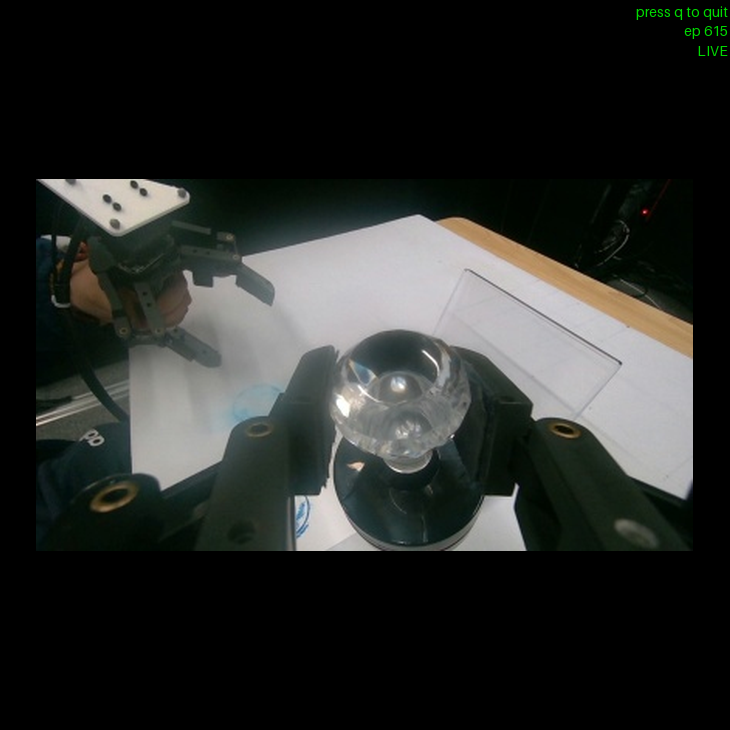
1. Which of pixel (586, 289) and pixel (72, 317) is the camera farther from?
Pixel (586, 289).
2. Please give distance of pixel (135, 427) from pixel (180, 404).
~38 mm.
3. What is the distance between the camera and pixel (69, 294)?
~289 mm.
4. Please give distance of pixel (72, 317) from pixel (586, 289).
~595 mm.
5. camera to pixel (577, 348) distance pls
~222 mm.
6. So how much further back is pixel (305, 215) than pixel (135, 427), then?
~762 mm.
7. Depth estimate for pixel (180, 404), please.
~302 mm.
